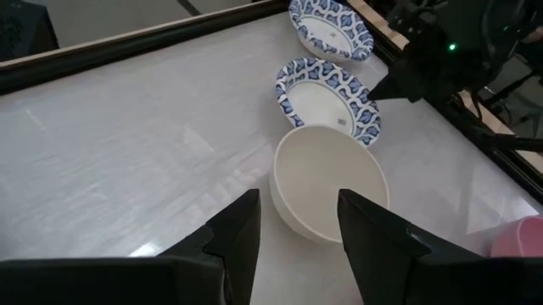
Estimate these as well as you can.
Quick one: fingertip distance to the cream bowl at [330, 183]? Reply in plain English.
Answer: The distance separating the cream bowl at [330, 183] from the fingertips is 31.9 centimeters.
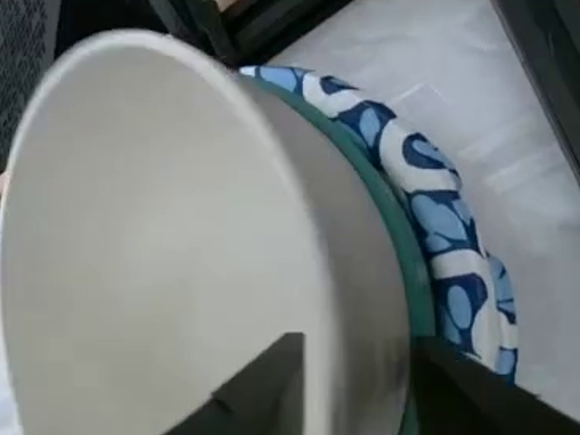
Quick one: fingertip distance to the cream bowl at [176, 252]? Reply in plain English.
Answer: The distance separating the cream bowl at [176, 252] from the fingertips is 10.2 centimeters.
